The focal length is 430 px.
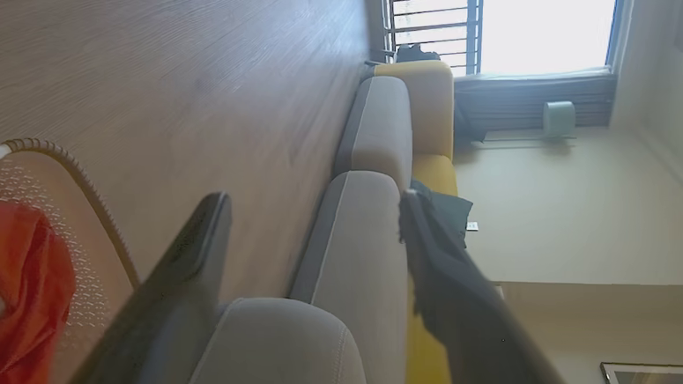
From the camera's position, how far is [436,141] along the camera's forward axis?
3.094 meters

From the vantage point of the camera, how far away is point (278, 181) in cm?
141.2

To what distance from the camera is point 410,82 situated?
2.997 metres

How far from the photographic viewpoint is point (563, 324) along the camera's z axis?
2.583m

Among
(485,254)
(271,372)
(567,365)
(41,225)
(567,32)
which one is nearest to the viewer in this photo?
(41,225)

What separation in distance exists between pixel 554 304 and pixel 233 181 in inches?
87.39

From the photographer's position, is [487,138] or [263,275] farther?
[487,138]

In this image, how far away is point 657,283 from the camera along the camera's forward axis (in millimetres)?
2453

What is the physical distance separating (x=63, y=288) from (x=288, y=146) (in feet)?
3.538

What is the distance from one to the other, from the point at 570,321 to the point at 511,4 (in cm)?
262.7

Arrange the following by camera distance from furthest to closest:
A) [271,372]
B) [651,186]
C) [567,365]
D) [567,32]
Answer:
1. [567,32]
2. [651,186]
3. [567,365]
4. [271,372]

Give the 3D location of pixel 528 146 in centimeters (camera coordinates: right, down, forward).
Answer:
(163.0, -40.0, 382.9)

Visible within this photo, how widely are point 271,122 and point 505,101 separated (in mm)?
3217

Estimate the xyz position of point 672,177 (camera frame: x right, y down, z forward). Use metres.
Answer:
(2.507, -0.110, 3.310)

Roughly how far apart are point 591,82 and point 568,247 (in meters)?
1.919

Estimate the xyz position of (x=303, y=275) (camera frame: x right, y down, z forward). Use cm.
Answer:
(-12.9, 27.7, 148.2)

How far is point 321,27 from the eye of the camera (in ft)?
6.471

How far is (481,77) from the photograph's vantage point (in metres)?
3.956

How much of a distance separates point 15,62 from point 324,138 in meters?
1.564

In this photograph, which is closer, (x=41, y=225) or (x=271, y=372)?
(x=41, y=225)

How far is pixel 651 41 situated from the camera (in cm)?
360.7

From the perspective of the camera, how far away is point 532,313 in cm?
261.5

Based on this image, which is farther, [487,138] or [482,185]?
[487,138]
